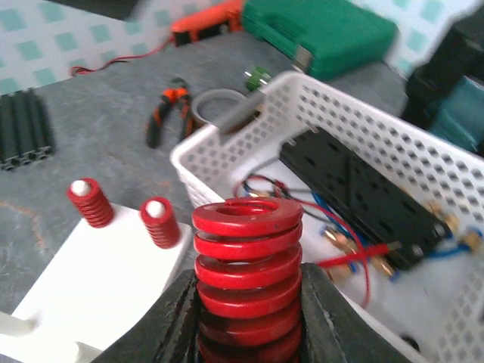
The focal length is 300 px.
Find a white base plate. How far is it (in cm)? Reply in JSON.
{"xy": [108, 274], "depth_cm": 29.1}
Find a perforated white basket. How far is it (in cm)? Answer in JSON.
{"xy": [435, 170], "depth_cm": 32.1}
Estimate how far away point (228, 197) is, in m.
0.36
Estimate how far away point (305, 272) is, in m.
0.09
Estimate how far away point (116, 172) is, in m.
0.39
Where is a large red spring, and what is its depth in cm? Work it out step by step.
Position in the image: (247, 271)
Endpoints: (200, 280), (300, 280)
Size in pixels = 300 - 200 = 100 px
True size ≈ 2.7 cm
Distance = focal length * true size / size in pixels = 300 * 2.7 / 100 = 8.1 cm
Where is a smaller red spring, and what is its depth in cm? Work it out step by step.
Position in the image: (91, 202)
Endpoints: (79, 212), (103, 193)
Size in pixels = sqrt((103 - 79)^2 + (212 - 193)^2) = 31 px
True size ≈ 2.9 cm
Distance = focal length * true size / size in pixels = 300 * 2.9 / 31 = 28.1 cm
